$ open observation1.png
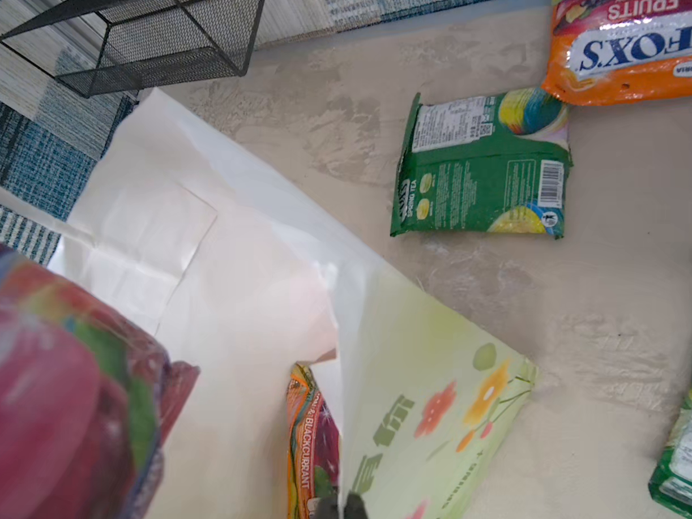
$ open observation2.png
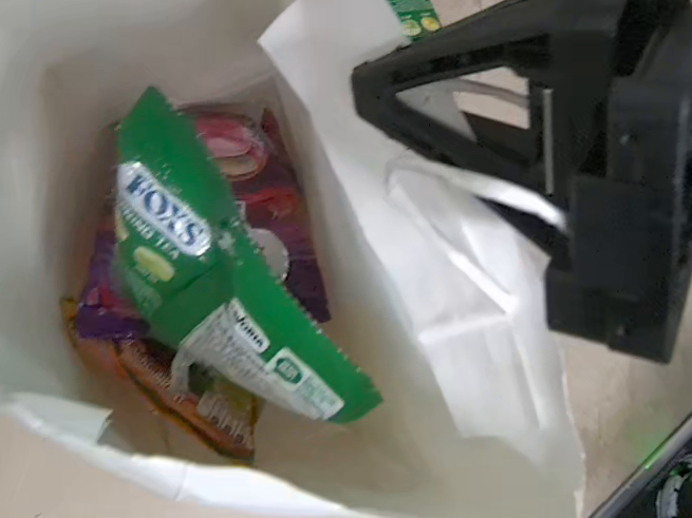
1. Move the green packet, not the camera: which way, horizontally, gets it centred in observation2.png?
right
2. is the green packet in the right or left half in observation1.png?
right
